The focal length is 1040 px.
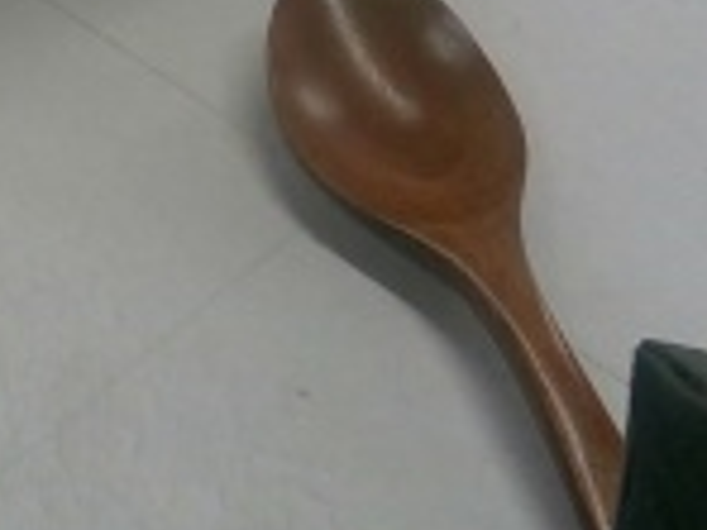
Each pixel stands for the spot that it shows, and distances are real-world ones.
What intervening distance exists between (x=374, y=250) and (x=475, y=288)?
0.021m

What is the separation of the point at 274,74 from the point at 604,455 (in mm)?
88

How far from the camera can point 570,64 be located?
21.8 centimetres

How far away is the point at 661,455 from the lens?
0.096 meters

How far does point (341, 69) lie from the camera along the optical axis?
186 millimetres

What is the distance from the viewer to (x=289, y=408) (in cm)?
15.9

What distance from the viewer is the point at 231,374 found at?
0.162 m

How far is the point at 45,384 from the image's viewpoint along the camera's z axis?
0.157 metres

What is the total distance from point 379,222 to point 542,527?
0.182ft

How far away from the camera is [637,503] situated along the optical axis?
10.0 cm

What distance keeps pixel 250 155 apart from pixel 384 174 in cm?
2.9

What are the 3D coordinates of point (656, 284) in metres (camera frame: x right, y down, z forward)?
(0.050, 0.004, 0.184)

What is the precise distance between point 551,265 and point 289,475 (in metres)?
0.061

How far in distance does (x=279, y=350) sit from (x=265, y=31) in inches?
3.14

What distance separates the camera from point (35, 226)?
0.581 ft

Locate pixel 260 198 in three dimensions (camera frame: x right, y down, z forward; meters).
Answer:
(-0.017, -0.012, 0.187)

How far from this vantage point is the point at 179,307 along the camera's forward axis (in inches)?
6.66

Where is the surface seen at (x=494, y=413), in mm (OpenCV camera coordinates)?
(21, 23, 163)
